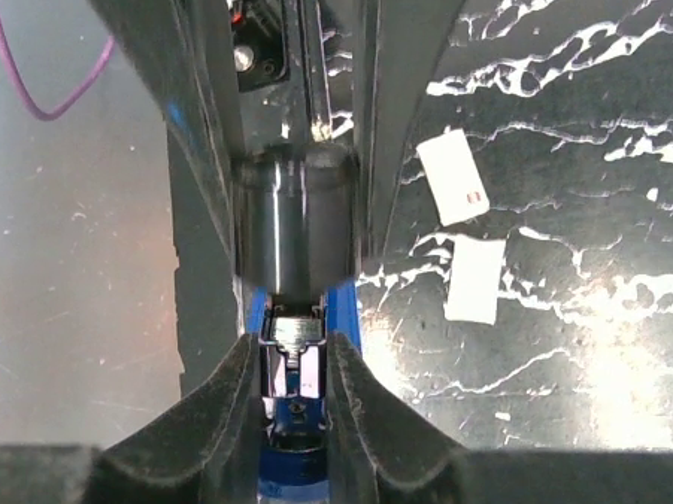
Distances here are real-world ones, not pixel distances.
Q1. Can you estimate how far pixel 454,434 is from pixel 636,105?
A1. Looks like 23.7cm.

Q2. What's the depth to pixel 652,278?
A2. Approximately 36.1cm.

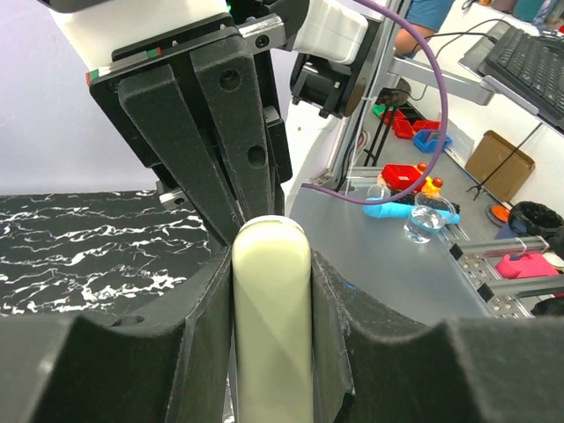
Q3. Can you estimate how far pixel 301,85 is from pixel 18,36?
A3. Looks like 46.2cm.

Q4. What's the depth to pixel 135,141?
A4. Approximately 14.6cm.

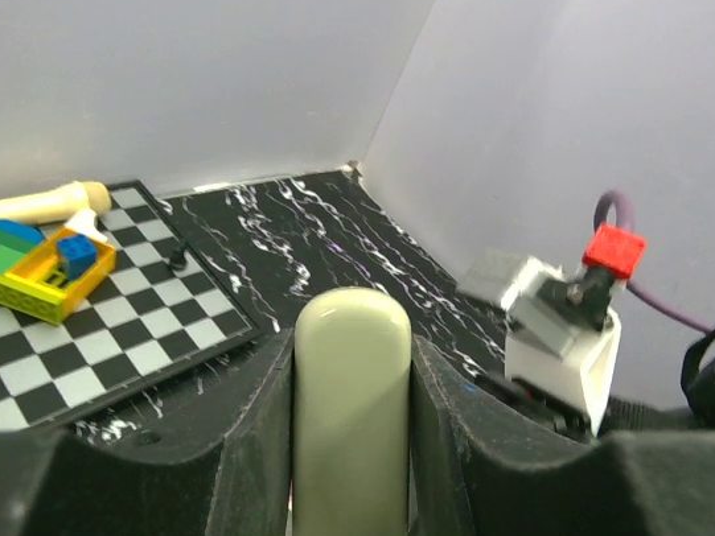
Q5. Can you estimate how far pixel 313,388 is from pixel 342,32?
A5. Looks like 78.5cm.

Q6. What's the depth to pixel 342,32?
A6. Approximately 80.0cm.

